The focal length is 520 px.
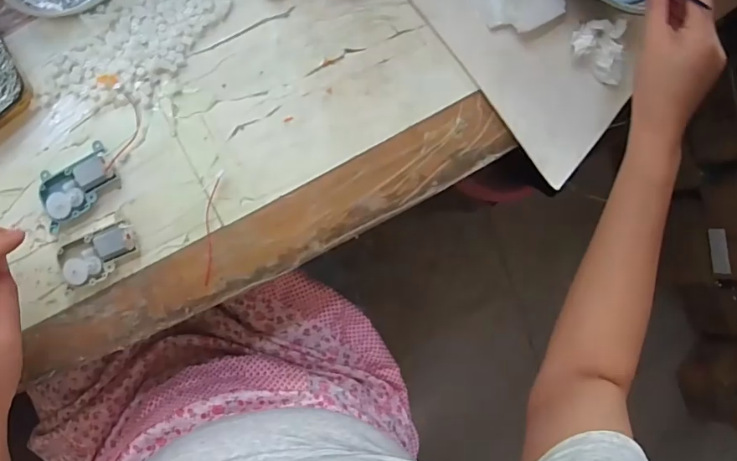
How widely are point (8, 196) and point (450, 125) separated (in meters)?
0.339

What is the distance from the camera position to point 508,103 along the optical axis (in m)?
0.413

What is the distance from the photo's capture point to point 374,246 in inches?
43.28

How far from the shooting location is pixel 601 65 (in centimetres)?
42.5

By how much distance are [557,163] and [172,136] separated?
31.1 cm

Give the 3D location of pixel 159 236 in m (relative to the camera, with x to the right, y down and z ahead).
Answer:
(-0.143, 0.005, 0.337)

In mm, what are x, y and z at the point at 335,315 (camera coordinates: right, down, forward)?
(-31, 83, 503)

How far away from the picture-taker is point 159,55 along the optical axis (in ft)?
1.073

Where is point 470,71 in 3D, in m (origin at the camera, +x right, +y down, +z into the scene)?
(0.087, -0.124, 0.401)

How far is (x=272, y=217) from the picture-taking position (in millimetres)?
361

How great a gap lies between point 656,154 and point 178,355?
455 mm

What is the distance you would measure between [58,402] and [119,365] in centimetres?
7.6

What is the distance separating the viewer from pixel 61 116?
0.312m

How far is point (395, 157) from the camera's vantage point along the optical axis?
0.386 meters

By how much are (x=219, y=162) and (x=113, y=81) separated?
0.316ft

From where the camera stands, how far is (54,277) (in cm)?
31.5

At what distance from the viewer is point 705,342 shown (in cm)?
140.8
